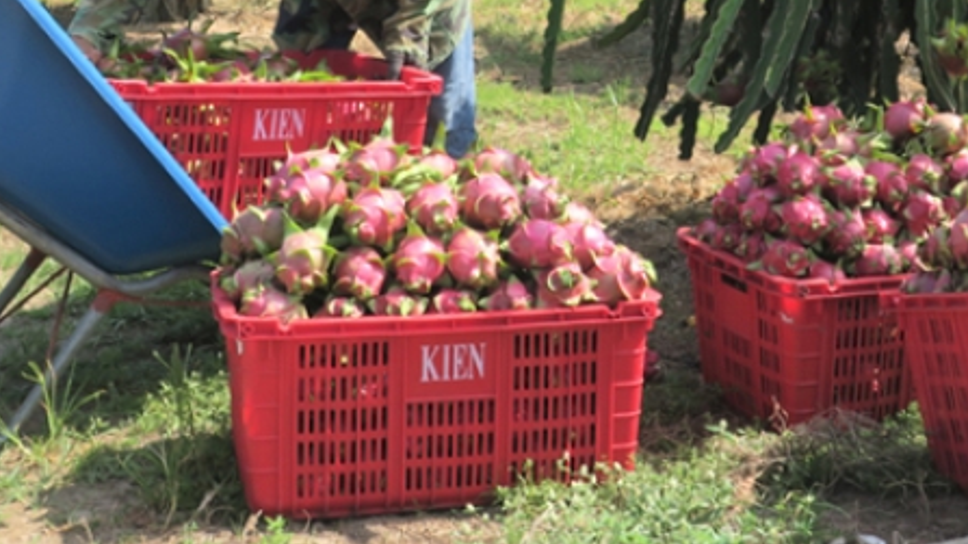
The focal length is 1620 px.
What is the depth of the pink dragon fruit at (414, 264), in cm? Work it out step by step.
Edge pixels: (418, 234), (418, 294)
Real span: about 10.7 cm
Span in the image = 294 - 234 = 60 px
Depth = focal length * real span / span in the image = 1620 * 10.7 / 60 = 288.9 cm
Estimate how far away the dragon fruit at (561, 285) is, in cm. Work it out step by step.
Edge pixels: (536, 285), (592, 285)
Real span: about 9.8 cm
Span in the image = 592 - 536 = 56 px
Depth = focal length * real span / span in the image = 1620 * 9.8 / 56 = 283.5 cm
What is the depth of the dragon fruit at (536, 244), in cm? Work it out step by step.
Edge pixels: (507, 244), (573, 244)
Real span: about 11.8 cm
Span in the image = 573 - 507 = 66 px
Depth = focal length * real span / span in the image = 1620 * 11.8 / 66 = 289.6 cm
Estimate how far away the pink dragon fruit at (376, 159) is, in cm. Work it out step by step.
Edge pixels: (343, 162), (401, 162)
Real span: about 10.8 cm
Span in the image = 401 - 343 = 58 px
Depth = focal length * real span / span in the image = 1620 * 10.8 / 58 = 301.7 cm
